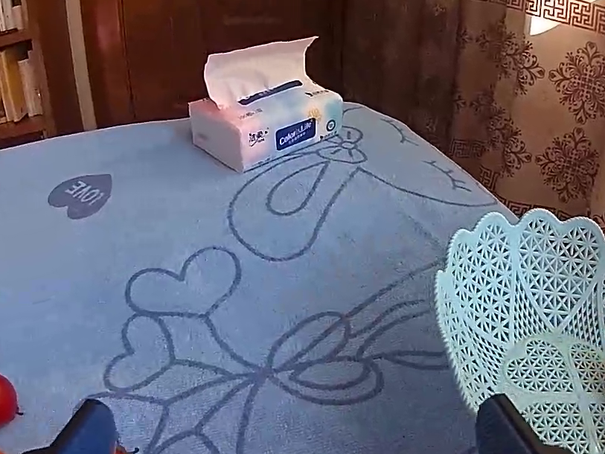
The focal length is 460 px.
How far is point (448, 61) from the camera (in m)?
0.93
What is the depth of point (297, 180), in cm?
38.5
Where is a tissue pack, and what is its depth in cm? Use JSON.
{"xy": [272, 123], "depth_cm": 39.5}
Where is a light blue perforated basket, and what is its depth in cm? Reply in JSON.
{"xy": [542, 305], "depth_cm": 26.3}
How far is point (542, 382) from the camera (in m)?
0.22
